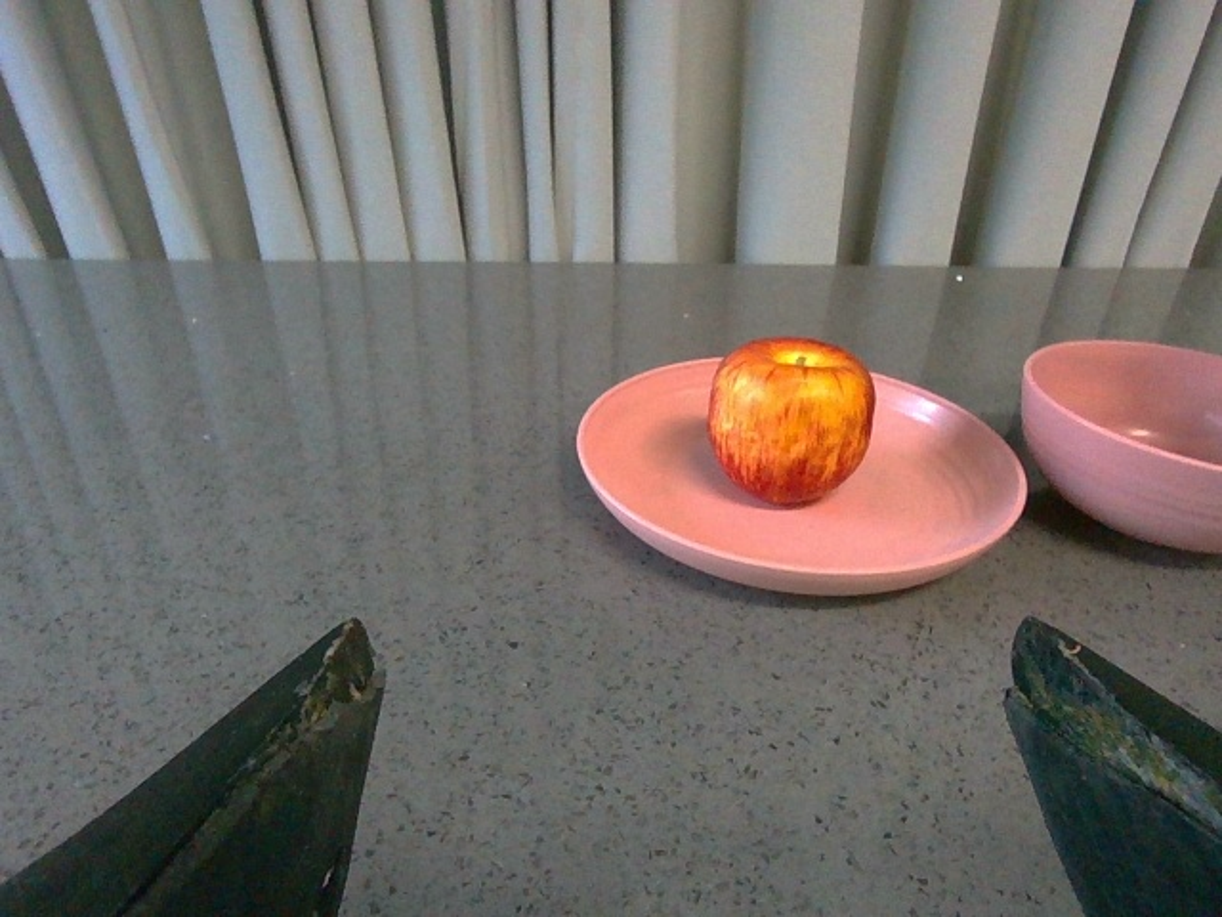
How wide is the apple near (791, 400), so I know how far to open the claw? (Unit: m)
0.068 m
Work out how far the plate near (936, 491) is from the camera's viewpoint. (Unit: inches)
13.6 in
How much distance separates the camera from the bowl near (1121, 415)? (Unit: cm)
37.6 cm
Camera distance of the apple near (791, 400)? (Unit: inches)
11.9 in
